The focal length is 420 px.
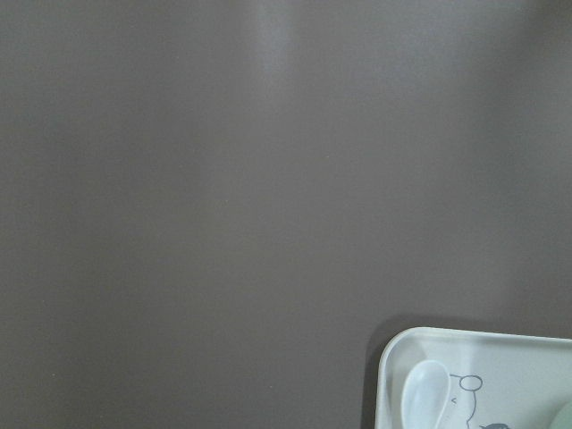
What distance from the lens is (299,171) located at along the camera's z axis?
1.088 feet

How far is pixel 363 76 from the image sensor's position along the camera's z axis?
0.348 meters

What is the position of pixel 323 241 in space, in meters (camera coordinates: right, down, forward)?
(0.029, 0.020, 0.328)

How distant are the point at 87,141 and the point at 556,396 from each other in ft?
1.387

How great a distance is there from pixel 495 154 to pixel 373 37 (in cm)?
14.4

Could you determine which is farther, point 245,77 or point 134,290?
point 245,77

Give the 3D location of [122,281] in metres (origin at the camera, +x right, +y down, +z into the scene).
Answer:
(-0.120, 0.048, 0.305)

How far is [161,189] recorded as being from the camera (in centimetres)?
31.6

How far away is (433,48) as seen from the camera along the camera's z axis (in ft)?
1.180

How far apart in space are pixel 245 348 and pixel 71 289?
0.133 meters

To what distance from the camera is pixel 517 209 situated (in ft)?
1.156

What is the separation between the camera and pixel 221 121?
12.92 inches

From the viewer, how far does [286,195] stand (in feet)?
1.076

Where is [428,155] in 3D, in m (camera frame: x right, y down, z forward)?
(0.119, -0.051, 0.347)

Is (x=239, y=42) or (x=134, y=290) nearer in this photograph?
(x=134, y=290)

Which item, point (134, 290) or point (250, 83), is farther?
point (250, 83)

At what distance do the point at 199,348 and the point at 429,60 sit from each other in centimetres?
30.2

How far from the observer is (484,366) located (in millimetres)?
331

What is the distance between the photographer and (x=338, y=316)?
322 millimetres

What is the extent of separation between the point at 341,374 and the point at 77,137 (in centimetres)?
26.9

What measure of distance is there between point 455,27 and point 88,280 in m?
0.367
